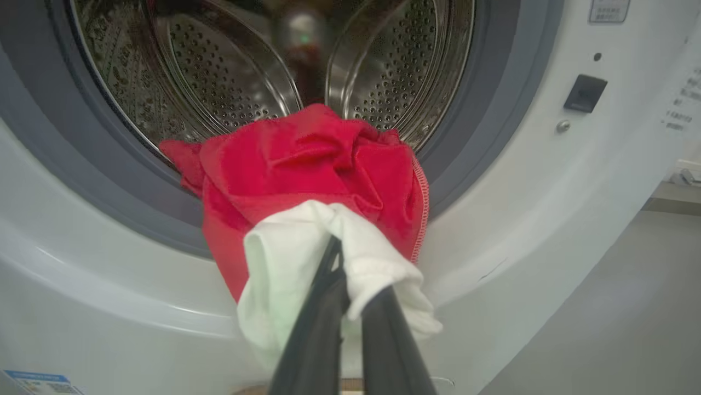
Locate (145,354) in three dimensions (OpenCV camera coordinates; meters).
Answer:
(-0.202, 0.142, 0.252)

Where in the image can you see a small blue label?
(39, 378)

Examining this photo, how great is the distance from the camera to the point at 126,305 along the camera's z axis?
220mm

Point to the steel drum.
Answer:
[219, 82]

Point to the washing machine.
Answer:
[547, 192]

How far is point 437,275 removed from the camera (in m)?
0.233

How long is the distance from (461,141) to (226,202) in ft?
0.541

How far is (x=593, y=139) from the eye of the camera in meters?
0.170

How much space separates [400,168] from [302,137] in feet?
0.233

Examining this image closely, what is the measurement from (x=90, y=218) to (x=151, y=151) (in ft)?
0.278

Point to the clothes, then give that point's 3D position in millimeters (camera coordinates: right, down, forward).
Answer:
(307, 159), at (-30, -35, 185)

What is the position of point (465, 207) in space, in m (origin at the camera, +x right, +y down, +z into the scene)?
(0.087, -0.002, 0.202)

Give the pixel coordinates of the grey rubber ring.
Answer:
(481,109)

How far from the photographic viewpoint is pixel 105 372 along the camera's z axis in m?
0.271

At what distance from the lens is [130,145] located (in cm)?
22.3

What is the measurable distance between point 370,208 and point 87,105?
23.2cm

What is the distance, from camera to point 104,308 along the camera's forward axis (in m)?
0.212

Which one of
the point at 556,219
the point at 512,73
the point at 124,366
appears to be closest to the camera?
the point at 512,73

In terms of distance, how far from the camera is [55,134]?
0.161 meters

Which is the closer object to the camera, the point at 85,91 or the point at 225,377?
the point at 85,91

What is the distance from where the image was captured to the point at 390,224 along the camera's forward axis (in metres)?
0.168

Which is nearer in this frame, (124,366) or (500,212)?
(500,212)
